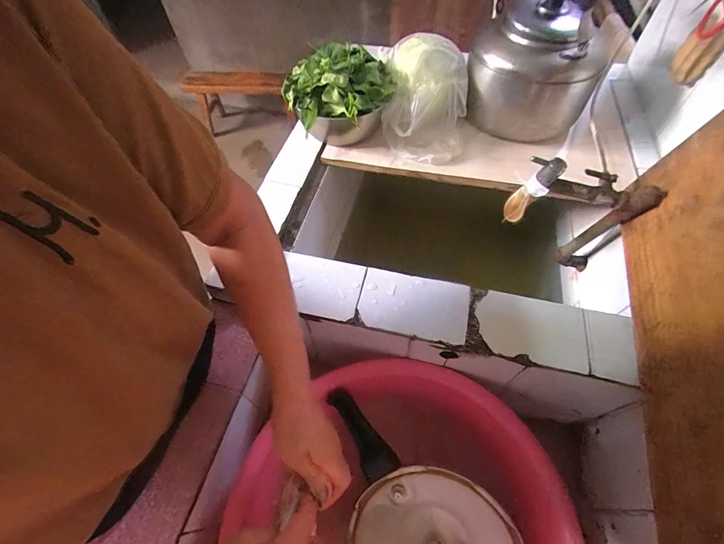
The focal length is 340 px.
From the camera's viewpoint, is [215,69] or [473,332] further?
[215,69]

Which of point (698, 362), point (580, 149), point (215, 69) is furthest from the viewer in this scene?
point (215, 69)

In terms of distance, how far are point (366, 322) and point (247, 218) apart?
0.213 m

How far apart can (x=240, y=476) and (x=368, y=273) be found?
0.309m

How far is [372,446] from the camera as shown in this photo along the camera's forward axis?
47.8 cm

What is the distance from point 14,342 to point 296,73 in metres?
0.601

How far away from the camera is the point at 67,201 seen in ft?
0.632

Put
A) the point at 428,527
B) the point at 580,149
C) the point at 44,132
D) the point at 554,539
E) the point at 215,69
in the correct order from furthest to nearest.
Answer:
the point at 215,69, the point at 580,149, the point at 428,527, the point at 554,539, the point at 44,132

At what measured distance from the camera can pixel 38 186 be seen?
0.180 metres

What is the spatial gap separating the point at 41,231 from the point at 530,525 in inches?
22.87

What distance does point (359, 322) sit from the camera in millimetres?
477

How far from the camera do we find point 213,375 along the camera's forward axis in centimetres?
46.1

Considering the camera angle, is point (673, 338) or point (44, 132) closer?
point (44, 132)

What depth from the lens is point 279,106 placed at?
2.025 metres

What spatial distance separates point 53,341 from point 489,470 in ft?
1.665

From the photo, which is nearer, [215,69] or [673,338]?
[673,338]

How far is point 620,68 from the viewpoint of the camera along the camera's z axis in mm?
797

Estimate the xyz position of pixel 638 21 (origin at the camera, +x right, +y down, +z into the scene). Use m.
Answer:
(0.578, -0.522, 0.715)

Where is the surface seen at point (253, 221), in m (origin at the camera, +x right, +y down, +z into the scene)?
(-0.115, -0.053, 0.363)

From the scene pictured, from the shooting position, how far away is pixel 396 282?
0.502 m

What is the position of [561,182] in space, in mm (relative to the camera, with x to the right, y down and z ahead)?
(294, -132, 505)

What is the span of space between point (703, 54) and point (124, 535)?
99.7cm

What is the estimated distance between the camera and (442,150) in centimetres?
61.6
